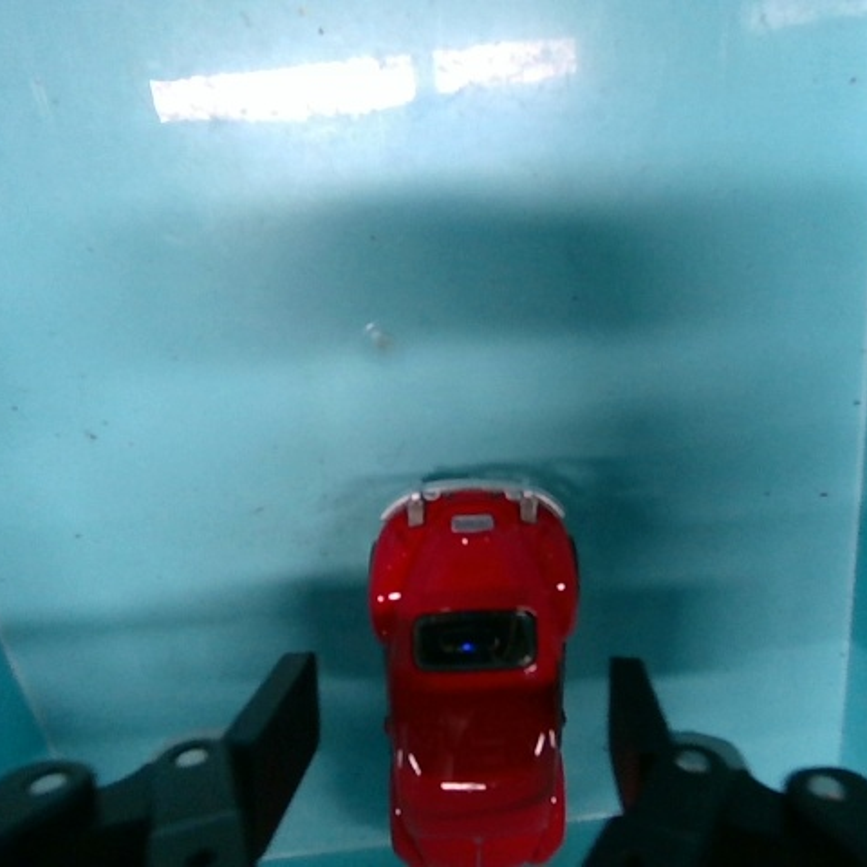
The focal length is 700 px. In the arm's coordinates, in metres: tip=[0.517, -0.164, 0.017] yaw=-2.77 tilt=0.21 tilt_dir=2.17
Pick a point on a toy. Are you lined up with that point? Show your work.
Toy: pixel (474, 696)
Spot straight below the gripper: (467, 690)
Gap right in the picture ≈ 0.002 m
Gap up in the picture ≈ 0.012 m
Picture right, in the arm's axes = (cos(yaw), sin(yaw)) = (cos(-2.77), sin(-2.77)) = (-0.932, -0.363)
Picture up, in the arm's axes = (-sin(yaw), cos(yaw)) = (0.363, -0.932)
Move = gap right × picture right + gap up × picture up = 0.002 × (-0.932, -0.363) + 0.012 × (0.363, -0.932) = (0.002, -0.012) m
Goal = tip + move = (0.517, -0.164) + (0.002, -0.012) = (0.519, -0.176) m
Distance to move = √(0.002² + (-0.012)²) = 0.012 m
Lined up (within 0.02 m)? 0.012 < 0.02, so yes
